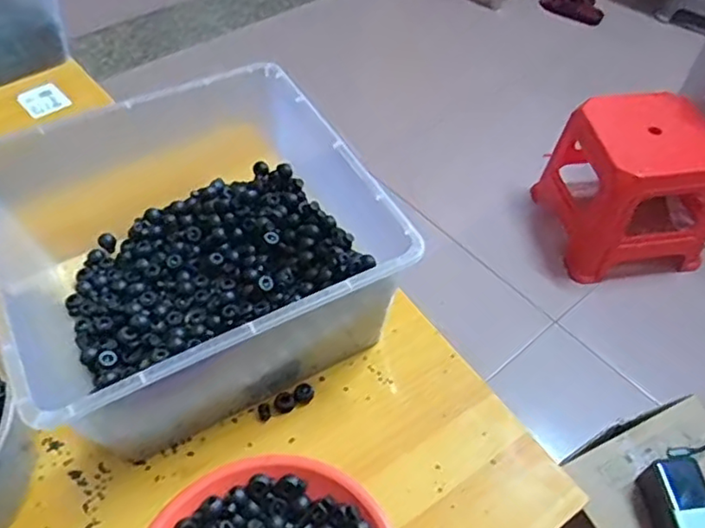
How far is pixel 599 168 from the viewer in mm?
1128

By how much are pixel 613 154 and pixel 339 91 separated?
1.026 metres

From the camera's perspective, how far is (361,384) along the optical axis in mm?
567

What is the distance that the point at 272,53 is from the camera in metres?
1.761

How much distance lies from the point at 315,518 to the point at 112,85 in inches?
57.85

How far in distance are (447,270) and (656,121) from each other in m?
0.492

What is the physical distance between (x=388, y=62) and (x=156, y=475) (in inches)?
62.17

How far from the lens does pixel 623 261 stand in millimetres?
1171

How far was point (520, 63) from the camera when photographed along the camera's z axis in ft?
5.842

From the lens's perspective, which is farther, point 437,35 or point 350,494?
point 437,35

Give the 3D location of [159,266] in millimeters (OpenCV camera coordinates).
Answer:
(-188, 3, 626)

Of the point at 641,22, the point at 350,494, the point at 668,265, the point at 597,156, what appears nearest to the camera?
the point at 350,494

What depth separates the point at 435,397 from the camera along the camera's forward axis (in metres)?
0.558

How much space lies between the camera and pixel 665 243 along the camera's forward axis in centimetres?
117.7

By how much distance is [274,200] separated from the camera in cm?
65.2

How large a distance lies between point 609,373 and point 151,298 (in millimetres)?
838

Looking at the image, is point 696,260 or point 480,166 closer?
point 696,260

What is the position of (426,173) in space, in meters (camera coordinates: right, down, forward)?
(0.246, -0.298, 2.023)

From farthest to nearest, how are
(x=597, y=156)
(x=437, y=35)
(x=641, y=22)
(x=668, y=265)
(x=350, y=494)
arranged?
(x=437, y=35), (x=641, y=22), (x=668, y=265), (x=597, y=156), (x=350, y=494)

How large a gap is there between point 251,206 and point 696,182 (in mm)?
865

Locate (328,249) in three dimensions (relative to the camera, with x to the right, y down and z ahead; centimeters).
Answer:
(-2.2, -1.4, 59.0)

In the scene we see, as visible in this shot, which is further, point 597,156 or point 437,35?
point 437,35

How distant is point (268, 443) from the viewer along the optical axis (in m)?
0.535
